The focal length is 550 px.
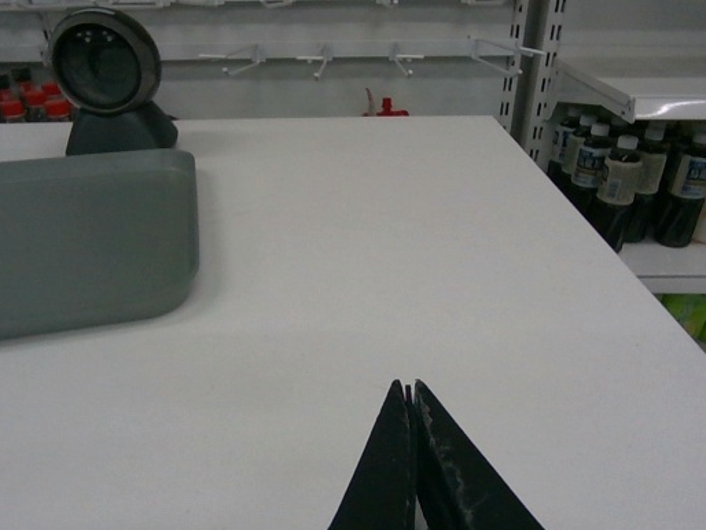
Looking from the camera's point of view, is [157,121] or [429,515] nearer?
[429,515]

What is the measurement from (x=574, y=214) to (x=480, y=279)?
0.426 feet

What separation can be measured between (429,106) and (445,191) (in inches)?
28.05

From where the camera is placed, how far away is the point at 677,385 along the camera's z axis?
0.262m

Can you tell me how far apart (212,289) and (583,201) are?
0.859 meters

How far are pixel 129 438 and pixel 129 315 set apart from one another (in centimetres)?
8.7

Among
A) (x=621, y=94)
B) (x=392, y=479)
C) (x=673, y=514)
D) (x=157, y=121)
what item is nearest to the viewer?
(x=392, y=479)

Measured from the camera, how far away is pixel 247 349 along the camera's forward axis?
0.953 feet

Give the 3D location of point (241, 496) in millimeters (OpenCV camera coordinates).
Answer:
(-44, 91, 212)

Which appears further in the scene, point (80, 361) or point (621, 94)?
point (621, 94)

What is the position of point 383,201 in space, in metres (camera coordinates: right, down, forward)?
(0.026, -0.053, 0.457)

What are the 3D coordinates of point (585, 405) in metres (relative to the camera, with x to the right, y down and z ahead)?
(0.108, 0.066, 0.252)

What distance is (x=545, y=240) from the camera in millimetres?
396

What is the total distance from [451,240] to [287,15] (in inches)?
31.60

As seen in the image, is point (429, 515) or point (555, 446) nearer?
point (429, 515)

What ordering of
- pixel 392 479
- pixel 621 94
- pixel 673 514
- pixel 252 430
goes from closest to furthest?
pixel 392 479 → pixel 673 514 → pixel 252 430 → pixel 621 94

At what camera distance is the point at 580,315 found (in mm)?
316

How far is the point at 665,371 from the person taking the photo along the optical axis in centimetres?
27.1

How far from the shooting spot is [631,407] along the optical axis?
0.251m

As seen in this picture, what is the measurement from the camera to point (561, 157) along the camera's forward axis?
1.093 meters

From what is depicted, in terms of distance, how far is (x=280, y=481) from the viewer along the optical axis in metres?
0.218

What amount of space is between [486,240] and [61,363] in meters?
0.282

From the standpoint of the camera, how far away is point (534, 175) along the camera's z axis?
503 millimetres
